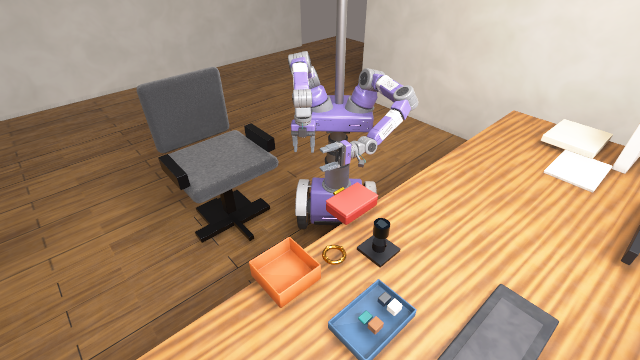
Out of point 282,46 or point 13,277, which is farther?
point 282,46

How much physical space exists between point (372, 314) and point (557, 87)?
2.628 m

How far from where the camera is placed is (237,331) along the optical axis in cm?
105.0

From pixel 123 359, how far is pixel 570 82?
11.477ft

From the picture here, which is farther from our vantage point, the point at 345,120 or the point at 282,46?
the point at 282,46

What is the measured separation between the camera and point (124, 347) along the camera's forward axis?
5.844 feet

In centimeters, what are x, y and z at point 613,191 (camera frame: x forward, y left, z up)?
(158.7, -137.9, -5.4)

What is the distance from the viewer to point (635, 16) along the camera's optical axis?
220.1cm

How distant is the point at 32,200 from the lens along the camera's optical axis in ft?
9.005

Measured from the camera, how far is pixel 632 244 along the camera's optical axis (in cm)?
120.7

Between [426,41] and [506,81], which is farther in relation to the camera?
[426,41]

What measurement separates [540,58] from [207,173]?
269.2cm

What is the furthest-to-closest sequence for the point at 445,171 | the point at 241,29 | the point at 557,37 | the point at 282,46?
the point at 282,46
the point at 241,29
the point at 557,37
the point at 445,171

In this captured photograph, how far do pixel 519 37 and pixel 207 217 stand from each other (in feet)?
9.352

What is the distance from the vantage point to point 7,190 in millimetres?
2851

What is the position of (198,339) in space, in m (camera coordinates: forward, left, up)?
(1.030, 0.371, -0.487)

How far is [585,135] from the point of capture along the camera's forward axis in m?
1.912

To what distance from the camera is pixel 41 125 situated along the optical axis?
3.783 meters

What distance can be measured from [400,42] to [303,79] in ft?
8.788

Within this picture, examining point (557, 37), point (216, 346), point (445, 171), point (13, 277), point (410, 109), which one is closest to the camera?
point (216, 346)

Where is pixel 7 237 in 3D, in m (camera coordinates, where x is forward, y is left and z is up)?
(2.418, 2.238, -0.412)

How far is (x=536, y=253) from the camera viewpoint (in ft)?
4.237

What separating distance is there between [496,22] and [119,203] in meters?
3.436
